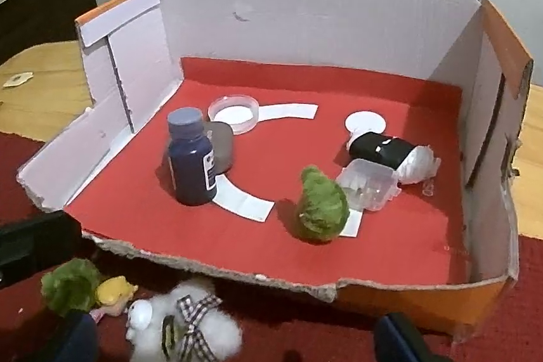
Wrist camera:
**If they were exactly equal in size, which would fill less of the frame: the dark blue bottle at (191, 166) or the white plush?**
the dark blue bottle

**If the lens is focused on the white plush, should I tell the photographer to turn the focus nearer or farther to sharpen the dark blue bottle at (191, 166)?**
farther

**In standard pixel coordinates, does the white plush have a smaller x-coordinate than the green fuzzy toy?**
yes

**Taking the top-left corner as the origin, which would have the maximum y pixel coordinate, the green fuzzy toy or the white plush?**
the white plush

**Turn the image a quarter turn counterclockwise. Which of the green fuzzy toy or the white plush would then be further left?**
the green fuzzy toy

**If the dark blue bottle at (191, 166) slid into the green fuzzy toy, which way would the green fuzzy toy get knocked from the camera's view, right or left?**
right

